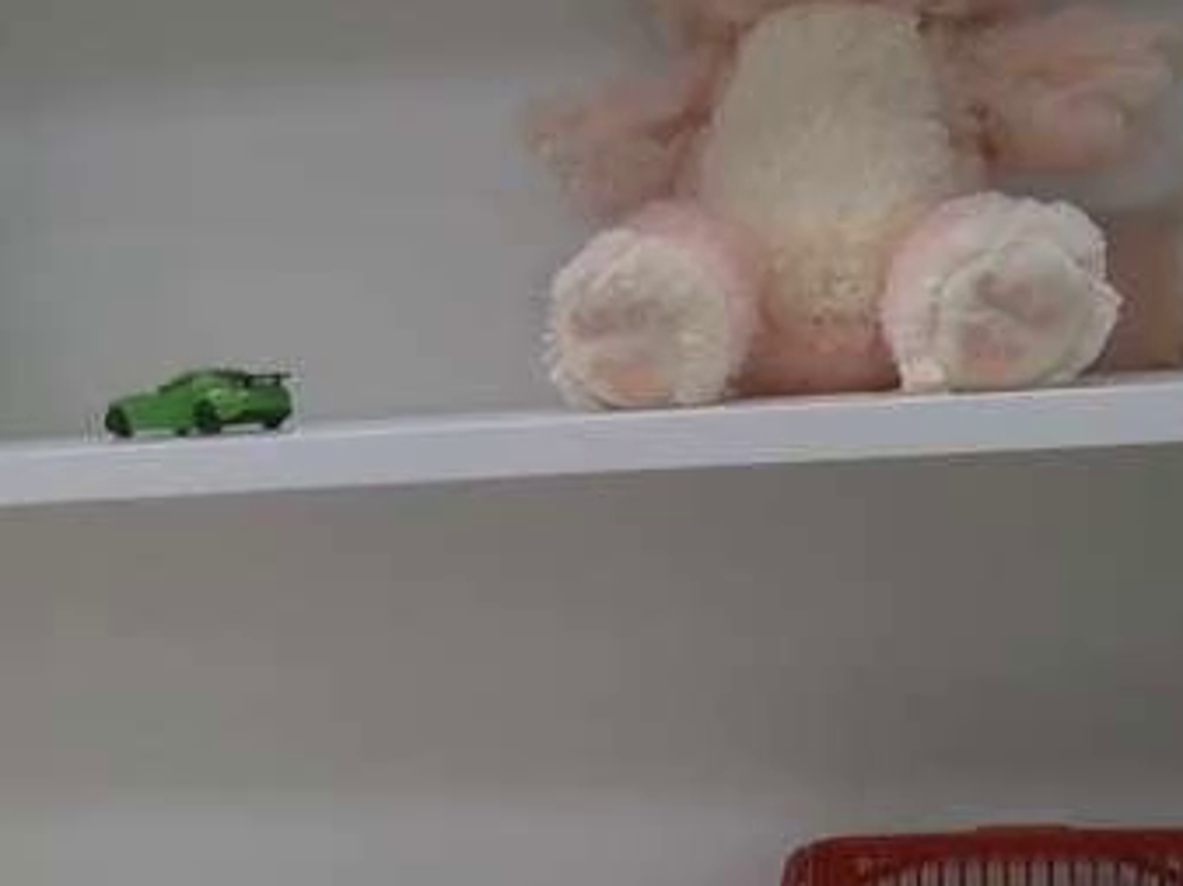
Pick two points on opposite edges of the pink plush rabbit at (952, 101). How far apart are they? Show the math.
Actual size ≈ 21.7 cm
Edges: (593, 101), (1156, 101)
Size in pixels = 1156 - 593 = 563 px
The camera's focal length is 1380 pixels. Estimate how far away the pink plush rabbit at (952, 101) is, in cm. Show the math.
Depth = focal length · actual size / size in pixels = 1380 · 21.7 / 563 = 53.2 cm
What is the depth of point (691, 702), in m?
0.716
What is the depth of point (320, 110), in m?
0.676
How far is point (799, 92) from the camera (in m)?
0.533
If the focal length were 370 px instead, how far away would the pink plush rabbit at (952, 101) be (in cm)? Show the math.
Depth = focal length · actual size / size in pixels = 370 · 21.7 / 563 = 14.3 cm
